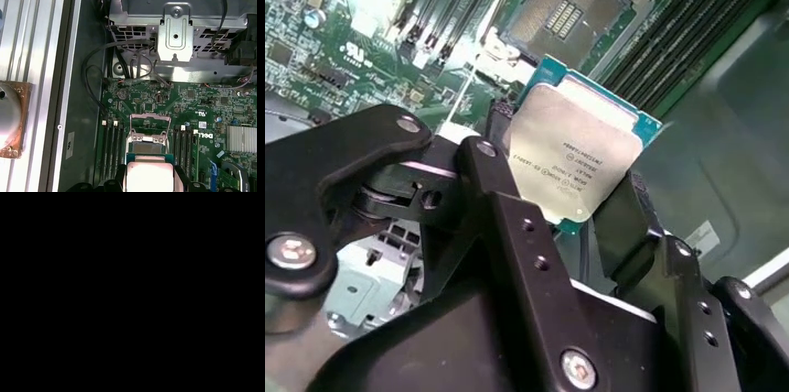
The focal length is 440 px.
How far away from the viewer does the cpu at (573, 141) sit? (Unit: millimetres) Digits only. 143
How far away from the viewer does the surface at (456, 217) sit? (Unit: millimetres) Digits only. 116
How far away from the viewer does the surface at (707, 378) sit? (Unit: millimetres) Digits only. 79
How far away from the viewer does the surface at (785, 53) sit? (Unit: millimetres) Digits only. 222
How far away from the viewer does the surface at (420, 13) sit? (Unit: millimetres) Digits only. 247
